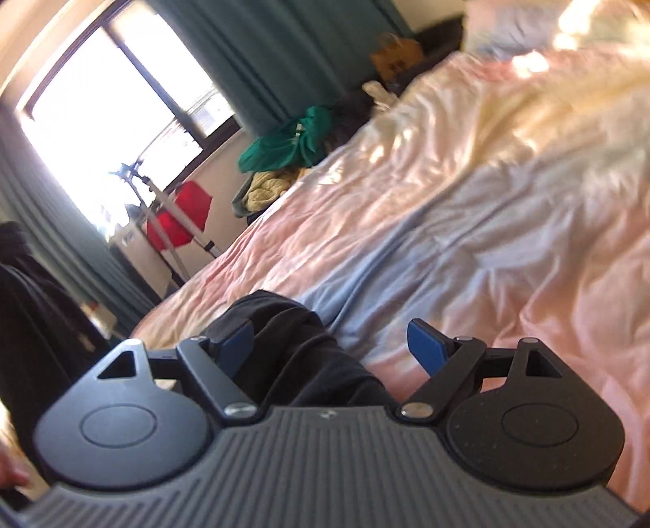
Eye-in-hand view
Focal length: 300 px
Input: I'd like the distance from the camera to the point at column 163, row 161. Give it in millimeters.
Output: 1677 mm
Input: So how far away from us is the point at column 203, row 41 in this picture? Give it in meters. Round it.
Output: 1.26 m
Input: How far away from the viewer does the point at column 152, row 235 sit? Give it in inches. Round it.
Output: 51 in
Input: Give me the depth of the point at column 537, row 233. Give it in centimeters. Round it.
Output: 23 cm
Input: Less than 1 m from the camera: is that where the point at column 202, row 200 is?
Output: No
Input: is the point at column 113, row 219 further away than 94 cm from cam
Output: Yes
